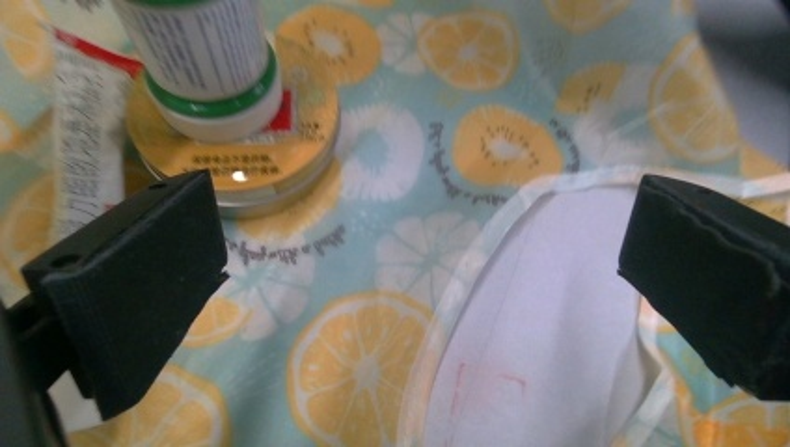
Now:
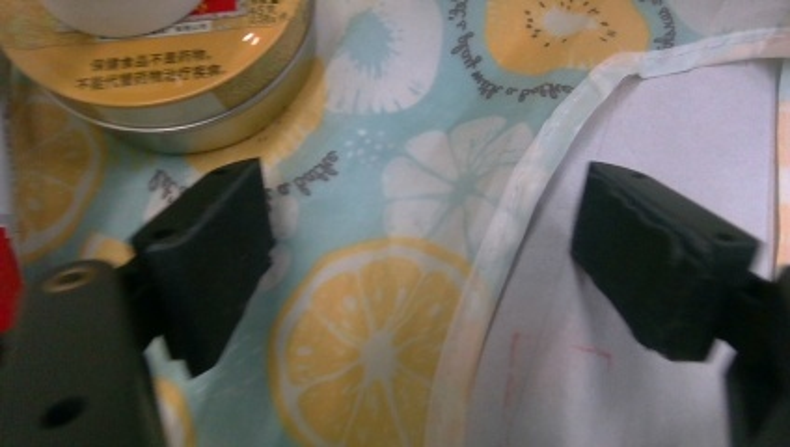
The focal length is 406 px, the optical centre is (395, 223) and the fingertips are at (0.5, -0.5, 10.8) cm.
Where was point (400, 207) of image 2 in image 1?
[387, 270]
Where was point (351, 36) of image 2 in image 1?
[360, 146]
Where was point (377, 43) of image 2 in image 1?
[378, 153]
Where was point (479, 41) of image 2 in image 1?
[448, 157]
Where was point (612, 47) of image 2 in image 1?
[535, 172]
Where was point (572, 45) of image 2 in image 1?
[510, 168]
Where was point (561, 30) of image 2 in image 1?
[504, 155]
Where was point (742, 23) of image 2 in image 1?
[621, 160]
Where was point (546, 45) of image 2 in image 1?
[493, 165]
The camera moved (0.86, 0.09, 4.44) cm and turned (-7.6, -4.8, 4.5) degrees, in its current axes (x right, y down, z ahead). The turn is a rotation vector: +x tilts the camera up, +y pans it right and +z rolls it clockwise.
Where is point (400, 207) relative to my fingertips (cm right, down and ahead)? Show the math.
In image 1: (387, 270)
Lens distortion: small
Corrected for the turn = (387, 270) rotated by (7.6, 4.8, -4.5) degrees = (423, 215)
Disparity in x = 423 − 400 = 23 px
Pixels from centre = 423 − 395 = 28 px
Depth = (focal length × move right − pixels from centre × move ahead) ÷ disparity = (406 × 0.86 − 28 × 4.44) ÷ 23 = (349.16 − 124.32) ÷ 23 = 224.84 ÷ 23 = 9.8 cm
Right of the camera = (x − centre x) × depth ÷ focal length = (400 − 395) × 9.8 ÷ 406 = 0.1 cm
Down from the camera = (y − centre y) × depth ÷ focal length = (207 − 223) × 9.8 ÷ 406 = -0.4 cm
Offset = (right, down, depth) − fingertips = (0.1, -0.4, 9.8) − (0.5, -0.5, 10.8) = (-0.4, 0.1, -1.0) cm
Between the fingers? yes
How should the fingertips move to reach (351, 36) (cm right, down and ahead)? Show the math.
In image 1: (360, 146)
Lens distortion: small
Corrected for the turn = (360, 146) rotated by (7.6, 4.8, -4.5) degrees = (385, 91)
Disparity in y = 91 − 36 = 55 px
Pixels from centre = 91 − 223 = -132 px
Depth = (focal length × move down − pixels from centre × move ahead) ÷ disparity = (406 × 0.09 − (-132) × 4.44) ÷ 55 = (36.54 − (-586.08)) ÷ 55 = 622.62 ÷ 55 = 11.3 cm
Right of the camera = (x − centre x) × depth ÷ focal length = (351 − 395) × 11.3 ÷ 406 = -1.2 cm
Down from the camera = (y − centre y) × depth ÷ focal length = (36 − 223) × 11.3 ÷ 406 = -5.2 cm
Offset = (right, down, depth) − fingertips = (-1.2, -5.2, 11.3) − (0.5, -0.5, 10.8) = (-1.7, -4.7, 0.5) cm
Between the fingers? no
